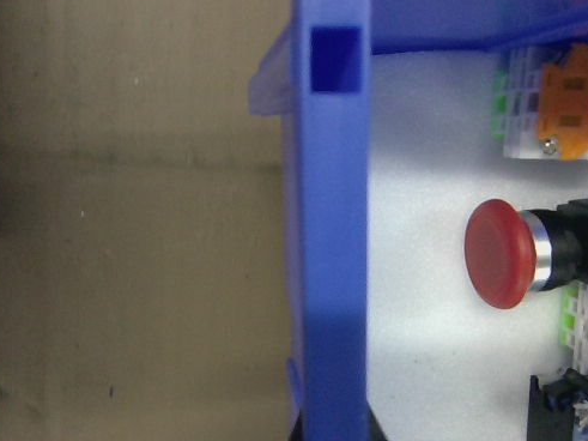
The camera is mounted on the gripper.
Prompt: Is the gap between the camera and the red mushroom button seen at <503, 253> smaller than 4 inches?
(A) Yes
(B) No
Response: B

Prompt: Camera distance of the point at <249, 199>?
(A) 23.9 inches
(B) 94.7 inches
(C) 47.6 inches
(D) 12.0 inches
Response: D

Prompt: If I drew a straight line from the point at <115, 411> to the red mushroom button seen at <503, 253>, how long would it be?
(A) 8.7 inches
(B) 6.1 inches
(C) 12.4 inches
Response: A

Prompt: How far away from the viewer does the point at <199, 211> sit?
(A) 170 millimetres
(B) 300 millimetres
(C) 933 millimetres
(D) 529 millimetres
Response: B

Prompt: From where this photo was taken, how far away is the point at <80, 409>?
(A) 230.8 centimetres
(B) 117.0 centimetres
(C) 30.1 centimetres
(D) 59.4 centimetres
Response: C

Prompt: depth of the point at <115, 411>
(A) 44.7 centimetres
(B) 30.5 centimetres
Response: B

